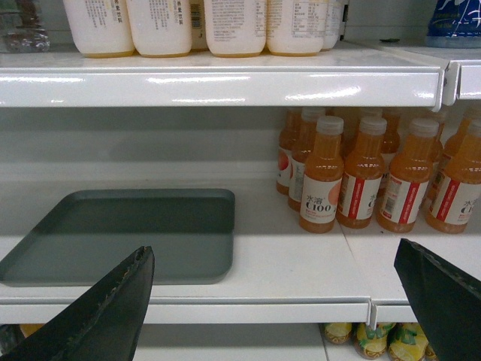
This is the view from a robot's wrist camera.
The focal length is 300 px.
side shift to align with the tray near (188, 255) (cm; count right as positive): -10.4
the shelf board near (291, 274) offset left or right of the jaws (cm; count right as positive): 5.1
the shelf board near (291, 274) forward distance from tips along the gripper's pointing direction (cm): 23.9
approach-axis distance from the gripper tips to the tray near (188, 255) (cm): 27.1
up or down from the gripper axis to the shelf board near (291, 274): down
